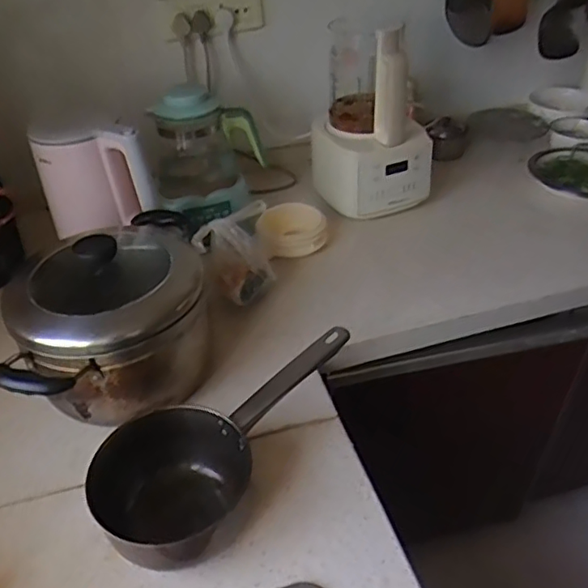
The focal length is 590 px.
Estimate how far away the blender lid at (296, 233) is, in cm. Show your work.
Edge pixels: (256, 229), (328, 229)
True size ≈ 12.5 cm
Size in the image = 328 - 256 = 72 px
Depth = focal length * true size / size in the image = 590 * 12.5 / 72 = 102.4 cm
